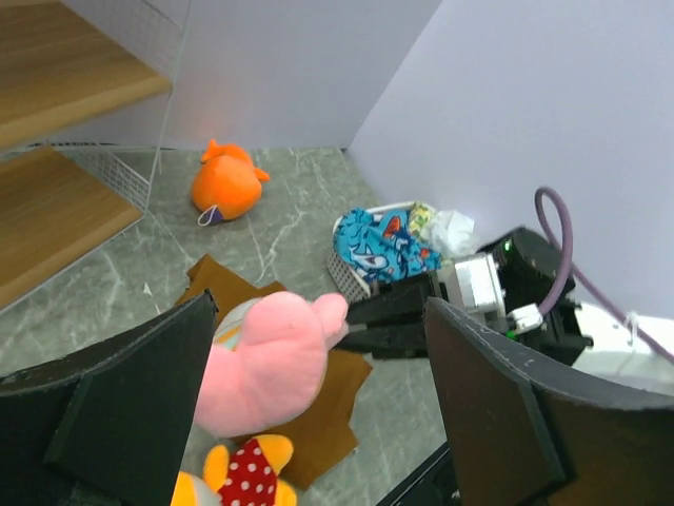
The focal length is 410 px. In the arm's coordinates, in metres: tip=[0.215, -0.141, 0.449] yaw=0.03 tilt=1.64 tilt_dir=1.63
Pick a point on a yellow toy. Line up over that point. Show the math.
Yellow toy: pixel (242, 479)
Where the gripper would land: (215, 429)
Error right in the image ~ 0.090 m
Error up in the image ~ 0.042 m, ignoring height (the point only appears below the landing spot because of the viewpoint)
Image right, in the arm's axes = (cos(yaw), sin(yaw)) = (cos(0.03), sin(0.03)) = (1.000, 0.030)
Image up, in the arm's axes = (-sin(yaw), cos(yaw)) = (-0.030, 1.000)
Move = error right * image right + error up * image up = 0.090 * (1.000, 0.030) + 0.042 * (-0.030, 1.000) = (0.089, 0.045) m
New position = tip + move = (0.215, -0.141) + (0.089, 0.045) = (0.304, -0.096) m
Distance to move = sqrt(0.089**2 + 0.045**2) = 0.100 m
Lined up to begin with (within 0.02 m)? 0.100 >= 0.02, so no
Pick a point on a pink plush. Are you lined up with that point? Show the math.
Pink plush: pixel (258, 385)
Where the gripper would land: (215, 429)
Error right in the image ~ 0.014 m
Error up in the image ~ 0.018 m
Image right, in the arm's axes = (cos(yaw), sin(yaw)) = (cos(0.03), sin(0.03)) = (1.000, 0.030)
Image up, in the arm's axes = (-sin(yaw), cos(yaw)) = (-0.030, 1.000)
Move = error right * image right + error up * image up = 0.014 * (1.000, 0.030) + 0.018 * (-0.030, 1.000) = (0.013, 0.018) m
New position = tip + move = (0.215, -0.141) + (0.013, 0.018) = (0.228, -0.123) m
Distance to move = sqrt(0.013**2 + 0.018**2) = 0.022 m
Lined up (within 0.02 m)? 0.022 >= 0.02, so no
